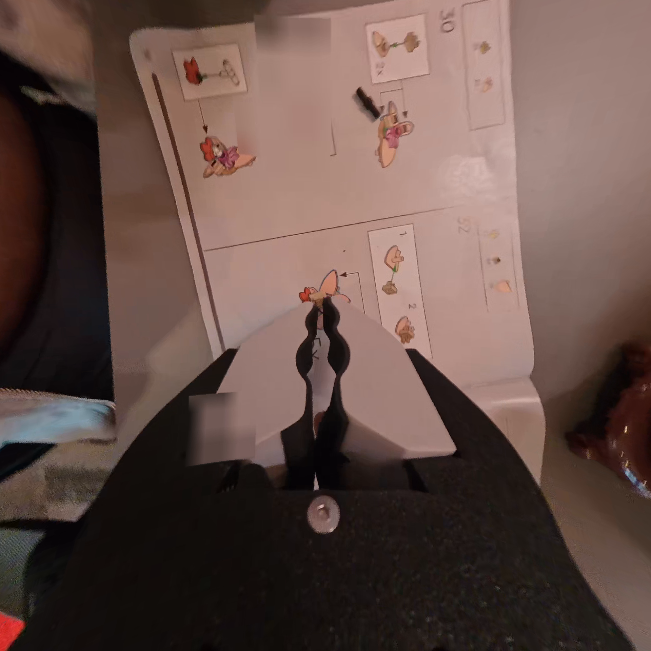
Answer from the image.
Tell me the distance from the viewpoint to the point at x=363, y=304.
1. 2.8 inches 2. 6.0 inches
2

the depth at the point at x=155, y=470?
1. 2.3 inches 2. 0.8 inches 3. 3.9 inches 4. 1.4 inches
1

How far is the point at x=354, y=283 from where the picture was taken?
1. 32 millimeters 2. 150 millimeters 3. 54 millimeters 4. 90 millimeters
2

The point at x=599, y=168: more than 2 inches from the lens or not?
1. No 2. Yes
2

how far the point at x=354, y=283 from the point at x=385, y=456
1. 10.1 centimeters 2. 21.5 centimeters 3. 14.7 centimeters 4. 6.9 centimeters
1

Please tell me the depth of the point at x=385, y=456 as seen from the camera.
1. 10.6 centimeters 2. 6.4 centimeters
2

